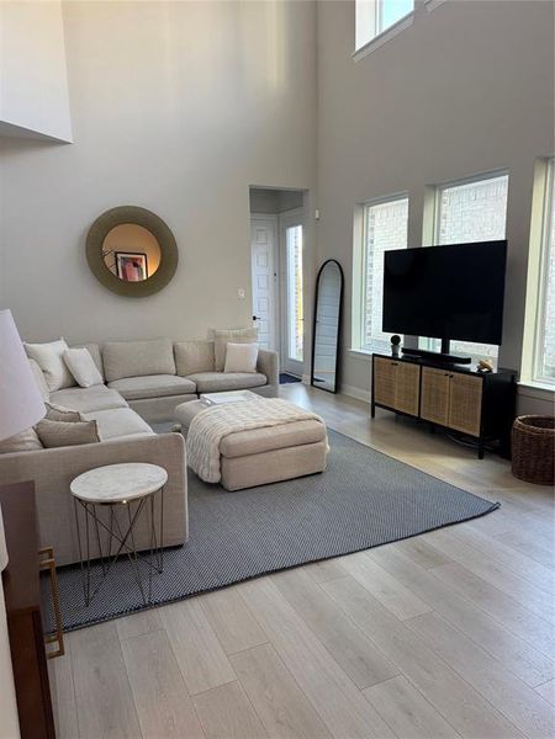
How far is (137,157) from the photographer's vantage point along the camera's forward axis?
18.2 feet

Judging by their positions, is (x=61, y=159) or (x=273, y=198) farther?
(x=273, y=198)

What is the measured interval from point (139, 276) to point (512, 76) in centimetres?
401

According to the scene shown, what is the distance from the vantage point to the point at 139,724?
1607 mm

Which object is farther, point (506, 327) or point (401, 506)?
point (506, 327)

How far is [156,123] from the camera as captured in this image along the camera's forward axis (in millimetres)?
5590

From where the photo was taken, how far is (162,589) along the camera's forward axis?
2.29 m

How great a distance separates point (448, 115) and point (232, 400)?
3.15 meters

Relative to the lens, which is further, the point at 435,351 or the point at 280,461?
the point at 435,351

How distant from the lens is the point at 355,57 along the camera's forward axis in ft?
18.2

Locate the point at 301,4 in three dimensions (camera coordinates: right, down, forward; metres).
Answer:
(0.29, -4.43, 6.05)

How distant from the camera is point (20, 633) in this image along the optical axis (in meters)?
1.21

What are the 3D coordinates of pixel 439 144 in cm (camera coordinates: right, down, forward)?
(146, -203, 452)

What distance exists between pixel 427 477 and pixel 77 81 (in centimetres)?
515

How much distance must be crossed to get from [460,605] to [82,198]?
5.18 m

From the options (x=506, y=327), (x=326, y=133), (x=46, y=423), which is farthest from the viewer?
(x=326, y=133)

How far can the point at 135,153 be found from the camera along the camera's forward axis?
554 centimetres

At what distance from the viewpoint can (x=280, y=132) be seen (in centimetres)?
619

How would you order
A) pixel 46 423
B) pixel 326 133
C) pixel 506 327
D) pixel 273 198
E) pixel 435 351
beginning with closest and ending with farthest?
pixel 46 423 < pixel 506 327 < pixel 435 351 < pixel 326 133 < pixel 273 198

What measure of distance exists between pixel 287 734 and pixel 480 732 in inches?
23.7

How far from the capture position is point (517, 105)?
12.4 feet

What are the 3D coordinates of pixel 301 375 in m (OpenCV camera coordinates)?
(0.35, 0.08, 7.34)

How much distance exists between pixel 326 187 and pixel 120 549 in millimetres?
5181
